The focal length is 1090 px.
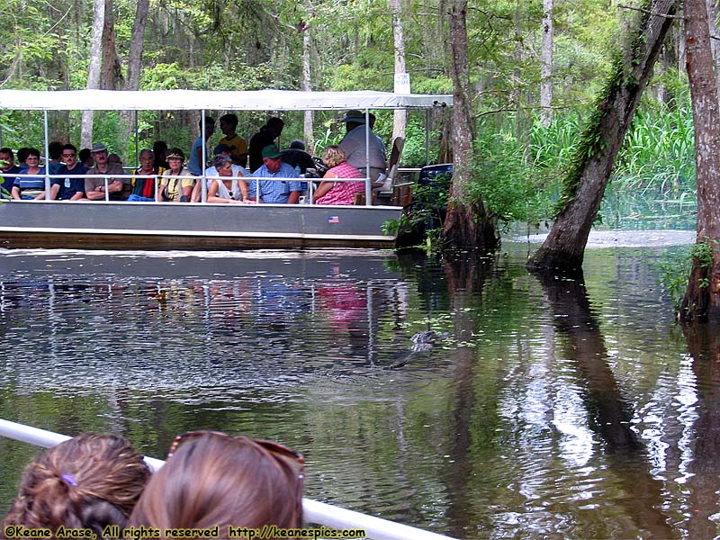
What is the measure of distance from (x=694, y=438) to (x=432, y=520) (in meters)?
2.13

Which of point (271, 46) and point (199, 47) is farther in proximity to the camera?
point (199, 47)

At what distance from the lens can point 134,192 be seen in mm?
18578

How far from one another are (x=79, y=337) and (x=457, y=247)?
308 inches

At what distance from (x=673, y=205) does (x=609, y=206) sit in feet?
4.67

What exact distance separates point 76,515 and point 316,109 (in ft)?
51.2

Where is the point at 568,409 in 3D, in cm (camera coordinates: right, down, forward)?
(141, 94, 738)

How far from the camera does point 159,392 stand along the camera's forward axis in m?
7.95

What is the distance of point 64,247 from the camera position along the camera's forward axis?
60.4 ft

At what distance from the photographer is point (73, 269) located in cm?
1538

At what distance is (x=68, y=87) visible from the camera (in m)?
36.7

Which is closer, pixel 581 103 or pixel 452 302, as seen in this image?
pixel 452 302

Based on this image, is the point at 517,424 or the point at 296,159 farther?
the point at 296,159

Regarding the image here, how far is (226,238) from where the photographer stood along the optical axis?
17734mm

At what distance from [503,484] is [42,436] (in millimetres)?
3298

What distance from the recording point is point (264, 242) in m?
17.7

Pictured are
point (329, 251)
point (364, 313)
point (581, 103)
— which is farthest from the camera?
point (581, 103)

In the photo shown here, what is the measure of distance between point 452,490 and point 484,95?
12560mm

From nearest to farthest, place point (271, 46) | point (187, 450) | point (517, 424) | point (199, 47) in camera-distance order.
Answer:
point (187, 450) < point (517, 424) < point (271, 46) < point (199, 47)

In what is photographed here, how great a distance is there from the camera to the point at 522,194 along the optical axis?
53.4 ft

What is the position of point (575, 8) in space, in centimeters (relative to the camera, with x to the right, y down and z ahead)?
(762, -925, 3859)

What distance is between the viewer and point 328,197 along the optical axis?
17.2 meters

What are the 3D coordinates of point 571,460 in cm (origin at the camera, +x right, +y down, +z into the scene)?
(121, 108, 621)
